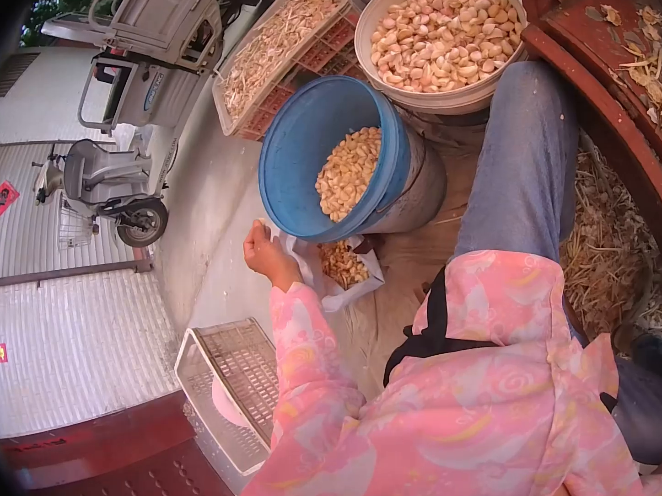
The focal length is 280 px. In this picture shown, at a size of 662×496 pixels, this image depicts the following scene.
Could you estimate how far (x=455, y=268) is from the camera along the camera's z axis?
358 mm

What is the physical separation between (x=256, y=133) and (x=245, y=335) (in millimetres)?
701

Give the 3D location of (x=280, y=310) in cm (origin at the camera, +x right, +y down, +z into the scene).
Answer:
(-7.1, 8.6, 38.2)

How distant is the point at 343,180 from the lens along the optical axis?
2.133 feet

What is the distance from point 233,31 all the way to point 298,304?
183.6cm

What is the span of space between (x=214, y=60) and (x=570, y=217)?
4.306 feet

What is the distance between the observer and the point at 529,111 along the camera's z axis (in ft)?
0.774

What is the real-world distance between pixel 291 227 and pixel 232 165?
85.8 cm

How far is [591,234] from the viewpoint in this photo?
41.9 cm

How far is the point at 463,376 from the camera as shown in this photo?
0.612ft

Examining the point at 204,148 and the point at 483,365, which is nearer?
the point at 483,365

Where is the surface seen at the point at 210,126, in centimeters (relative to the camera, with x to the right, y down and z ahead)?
(-67.7, -64.7, 132.1)

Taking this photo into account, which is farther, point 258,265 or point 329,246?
point 329,246

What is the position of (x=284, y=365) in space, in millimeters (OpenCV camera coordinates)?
(-67, 156, 350)

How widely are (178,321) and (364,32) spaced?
5.676 feet

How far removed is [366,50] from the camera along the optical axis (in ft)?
1.400

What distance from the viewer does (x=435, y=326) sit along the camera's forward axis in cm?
31.6

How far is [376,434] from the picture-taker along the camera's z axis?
16.7cm

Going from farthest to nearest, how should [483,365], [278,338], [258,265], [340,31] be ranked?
[340,31], [258,265], [278,338], [483,365]

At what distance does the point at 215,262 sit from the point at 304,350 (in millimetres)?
1080

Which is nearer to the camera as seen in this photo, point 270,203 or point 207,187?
point 270,203

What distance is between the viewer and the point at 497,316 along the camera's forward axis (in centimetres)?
26.2

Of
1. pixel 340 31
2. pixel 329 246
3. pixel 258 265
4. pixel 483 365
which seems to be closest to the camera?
pixel 483 365
